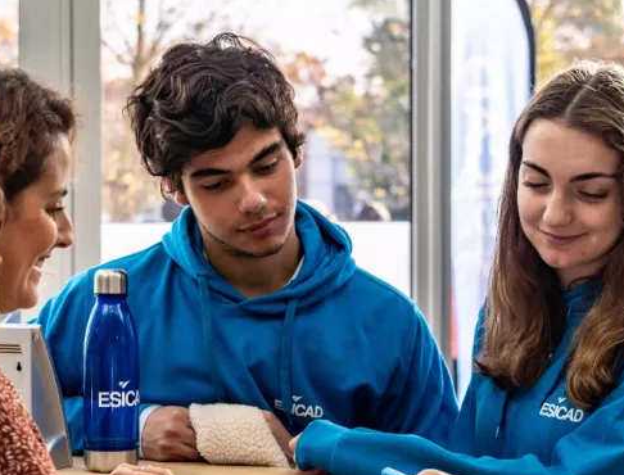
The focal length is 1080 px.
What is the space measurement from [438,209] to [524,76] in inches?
26.1

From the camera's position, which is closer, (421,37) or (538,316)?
(538,316)

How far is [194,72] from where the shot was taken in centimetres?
212

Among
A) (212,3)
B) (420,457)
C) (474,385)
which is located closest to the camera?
(420,457)

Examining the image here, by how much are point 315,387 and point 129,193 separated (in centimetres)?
107

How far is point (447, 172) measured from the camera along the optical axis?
10.9ft

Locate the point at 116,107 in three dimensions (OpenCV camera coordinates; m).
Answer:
(-0.53, -0.35, 2.92)

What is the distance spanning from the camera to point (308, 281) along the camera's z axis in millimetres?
2151

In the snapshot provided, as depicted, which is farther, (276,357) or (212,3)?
(212,3)

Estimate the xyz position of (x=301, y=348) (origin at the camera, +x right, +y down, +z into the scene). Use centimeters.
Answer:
(-2, 22, 213)

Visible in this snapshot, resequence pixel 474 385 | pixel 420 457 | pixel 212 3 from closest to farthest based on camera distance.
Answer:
pixel 420 457
pixel 474 385
pixel 212 3

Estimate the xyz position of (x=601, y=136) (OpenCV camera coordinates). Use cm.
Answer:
(48, -17, 180)

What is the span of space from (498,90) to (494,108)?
6cm

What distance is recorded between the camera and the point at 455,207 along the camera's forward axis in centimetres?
345

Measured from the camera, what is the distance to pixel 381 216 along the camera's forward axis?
3.50 meters

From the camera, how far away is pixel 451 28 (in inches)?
130

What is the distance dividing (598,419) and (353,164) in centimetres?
204

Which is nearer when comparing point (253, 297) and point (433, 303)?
point (253, 297)

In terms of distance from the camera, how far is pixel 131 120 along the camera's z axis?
89.3 inches

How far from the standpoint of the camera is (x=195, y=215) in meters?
2.17

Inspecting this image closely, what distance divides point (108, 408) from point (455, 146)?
73.5 inches

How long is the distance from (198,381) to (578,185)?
0.82m

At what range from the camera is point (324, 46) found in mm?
3453
